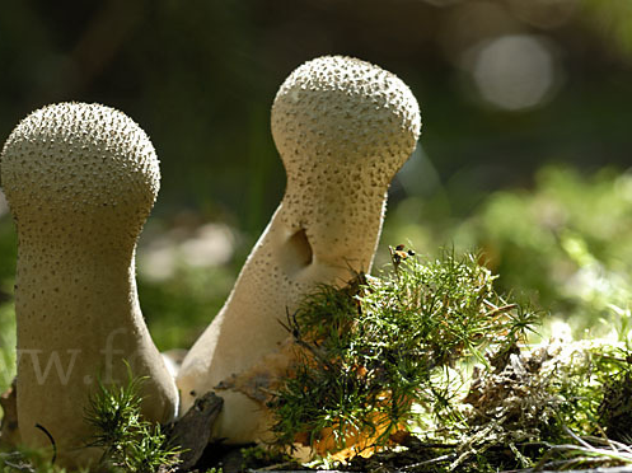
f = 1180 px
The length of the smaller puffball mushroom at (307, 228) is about 11 centimetres.
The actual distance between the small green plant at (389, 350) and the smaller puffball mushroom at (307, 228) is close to 5 centimetres.
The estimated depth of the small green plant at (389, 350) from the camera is 29 centimetres.
